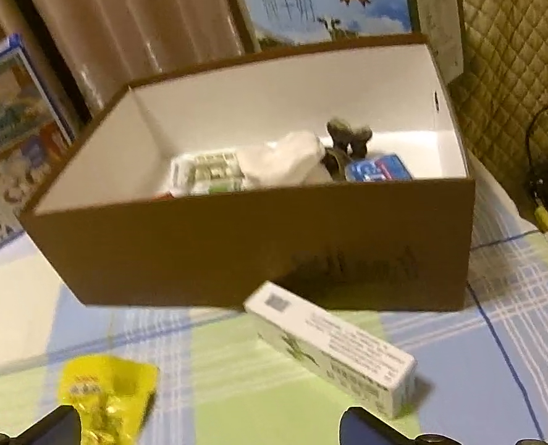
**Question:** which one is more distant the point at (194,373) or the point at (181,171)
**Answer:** The point at (181,171)

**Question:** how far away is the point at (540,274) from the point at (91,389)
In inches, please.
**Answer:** Approximately 14 in

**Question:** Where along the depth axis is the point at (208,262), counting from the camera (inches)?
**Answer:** Approximately 13 in

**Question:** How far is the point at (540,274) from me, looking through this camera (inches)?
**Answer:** Approximately 13 in

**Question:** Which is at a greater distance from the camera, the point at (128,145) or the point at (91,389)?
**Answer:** The point at (128,145)

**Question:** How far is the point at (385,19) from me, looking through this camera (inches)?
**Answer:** Approximately 19 in

